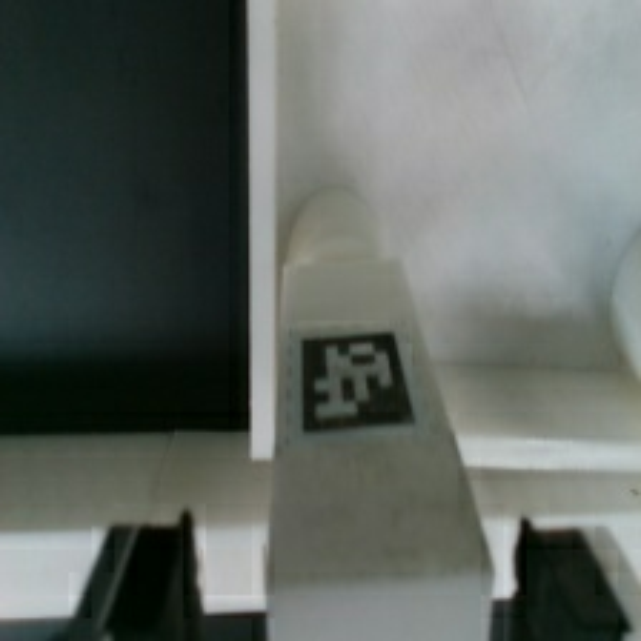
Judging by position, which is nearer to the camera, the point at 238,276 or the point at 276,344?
the point at 276,344

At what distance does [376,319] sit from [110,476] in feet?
0.324

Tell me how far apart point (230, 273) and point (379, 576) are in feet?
0.331

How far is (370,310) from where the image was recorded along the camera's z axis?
10.4cm

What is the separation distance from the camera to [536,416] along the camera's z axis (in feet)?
0.498

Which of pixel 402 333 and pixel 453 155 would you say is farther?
pixel 453 155

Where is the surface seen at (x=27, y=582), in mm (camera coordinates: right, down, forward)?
(-90, 45, 137)

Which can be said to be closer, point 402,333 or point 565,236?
point 402,333

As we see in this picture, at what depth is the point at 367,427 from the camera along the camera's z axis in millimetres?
81

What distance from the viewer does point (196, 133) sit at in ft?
0.460

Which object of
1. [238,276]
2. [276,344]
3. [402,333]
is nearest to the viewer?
[402,333]

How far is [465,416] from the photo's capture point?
0.489 ft

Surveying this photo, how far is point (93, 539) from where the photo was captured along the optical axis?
0.136m

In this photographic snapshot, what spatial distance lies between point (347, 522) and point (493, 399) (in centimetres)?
10.3

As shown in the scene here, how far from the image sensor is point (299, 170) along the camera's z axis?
0.145m

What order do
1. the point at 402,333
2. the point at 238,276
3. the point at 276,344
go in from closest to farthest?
the point at 402,333, the point at 276,344, the point at 238,276

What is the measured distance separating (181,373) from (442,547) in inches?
4.56

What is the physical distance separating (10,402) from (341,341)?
0.424 feet

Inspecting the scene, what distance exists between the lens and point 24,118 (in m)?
0.136

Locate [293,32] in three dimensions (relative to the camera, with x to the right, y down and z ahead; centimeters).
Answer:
(-0.9, -4.7, 13.5)

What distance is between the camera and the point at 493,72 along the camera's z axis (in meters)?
0.142

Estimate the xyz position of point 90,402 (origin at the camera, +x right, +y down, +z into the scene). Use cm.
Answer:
(-8.3, 1.7, 16.0)
